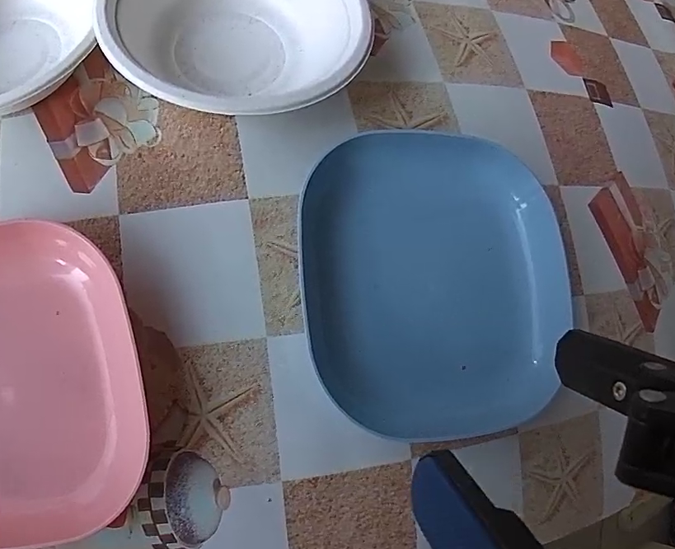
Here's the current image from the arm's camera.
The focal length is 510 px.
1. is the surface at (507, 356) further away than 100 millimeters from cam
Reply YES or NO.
YES
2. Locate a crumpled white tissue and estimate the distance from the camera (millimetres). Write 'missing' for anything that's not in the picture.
missing
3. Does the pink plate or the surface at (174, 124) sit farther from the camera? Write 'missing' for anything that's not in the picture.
surface at (174, 124)
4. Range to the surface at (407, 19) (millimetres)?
288
